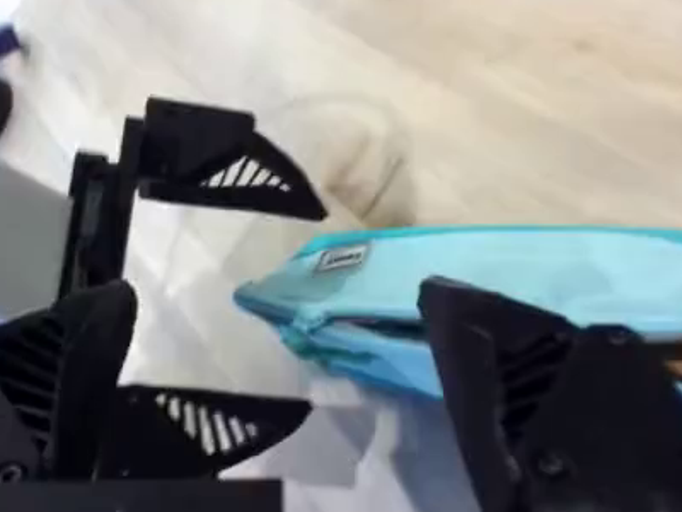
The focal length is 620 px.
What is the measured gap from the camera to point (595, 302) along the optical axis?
246 mm

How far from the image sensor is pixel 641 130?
321 mm

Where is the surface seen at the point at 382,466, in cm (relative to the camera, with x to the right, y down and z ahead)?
(2.2, 11.5, 34.6)

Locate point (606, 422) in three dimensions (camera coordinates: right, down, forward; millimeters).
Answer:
(49, 31, 122)

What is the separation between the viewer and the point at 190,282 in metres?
0.46

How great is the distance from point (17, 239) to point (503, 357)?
172 millimetres

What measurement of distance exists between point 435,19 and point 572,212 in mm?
155

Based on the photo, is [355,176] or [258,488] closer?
[258,488]

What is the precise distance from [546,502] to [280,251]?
1.061ft

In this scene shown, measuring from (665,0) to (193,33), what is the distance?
0.35 m

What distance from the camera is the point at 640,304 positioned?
240 mm

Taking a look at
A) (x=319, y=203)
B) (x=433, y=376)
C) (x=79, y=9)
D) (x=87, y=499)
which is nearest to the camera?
(x=87, y=499)

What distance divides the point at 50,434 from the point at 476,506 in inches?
9.82

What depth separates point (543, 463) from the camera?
4.47 inches

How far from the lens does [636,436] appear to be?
119 millimetres

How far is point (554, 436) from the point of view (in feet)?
0.39

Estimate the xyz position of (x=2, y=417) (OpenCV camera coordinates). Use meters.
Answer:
(-0.066, 0.032, 0.116)

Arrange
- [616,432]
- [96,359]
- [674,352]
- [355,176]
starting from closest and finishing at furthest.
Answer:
[616,432] < [96,359] < [674,352] < [355,176]

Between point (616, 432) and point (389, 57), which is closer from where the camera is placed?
point (616, 432)

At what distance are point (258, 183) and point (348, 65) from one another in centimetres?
14.9

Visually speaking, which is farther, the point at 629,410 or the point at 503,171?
the point at 503,171

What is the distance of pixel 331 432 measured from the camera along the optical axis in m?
0.37

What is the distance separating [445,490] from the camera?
12.85 inches
